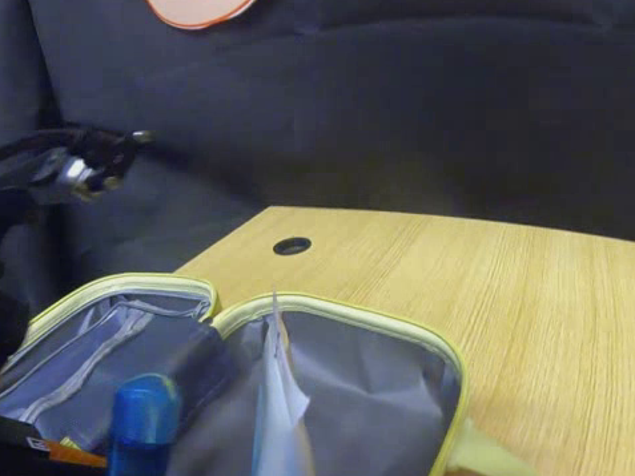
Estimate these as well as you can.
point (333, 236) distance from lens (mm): 596
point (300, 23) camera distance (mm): 472
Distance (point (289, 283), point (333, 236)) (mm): 123
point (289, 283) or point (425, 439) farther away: point (289, 283)
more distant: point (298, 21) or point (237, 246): point (237, 246)
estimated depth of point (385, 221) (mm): 610
